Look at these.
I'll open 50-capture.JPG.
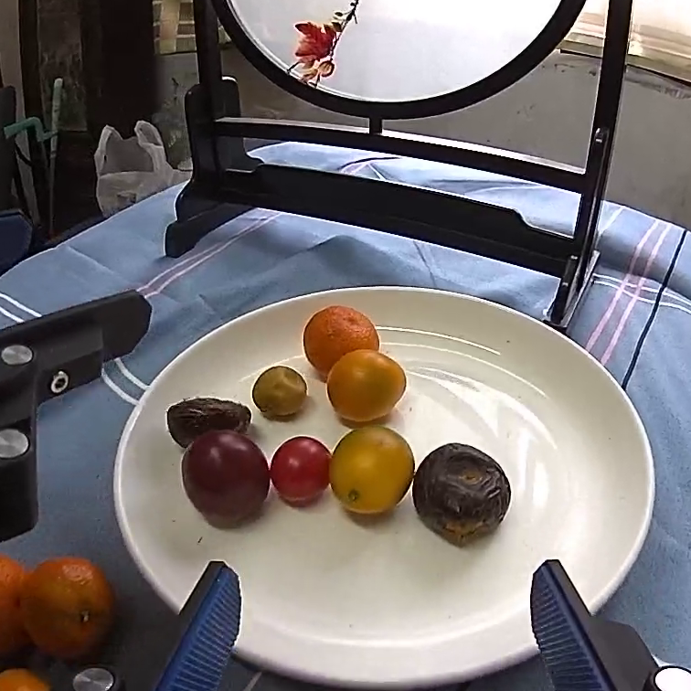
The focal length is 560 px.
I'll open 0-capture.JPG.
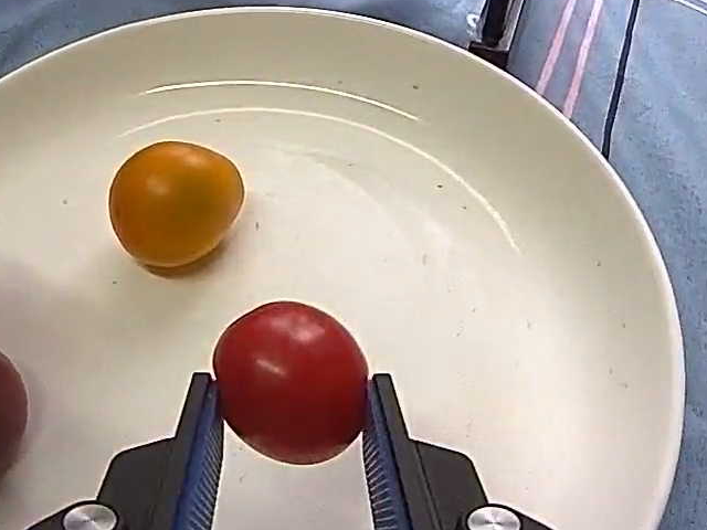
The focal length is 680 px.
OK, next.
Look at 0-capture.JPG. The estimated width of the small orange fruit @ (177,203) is 4 cm.
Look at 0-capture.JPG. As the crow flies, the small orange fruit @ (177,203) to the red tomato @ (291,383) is 9 cm.
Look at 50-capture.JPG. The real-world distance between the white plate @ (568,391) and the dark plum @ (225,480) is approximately 19 cm.
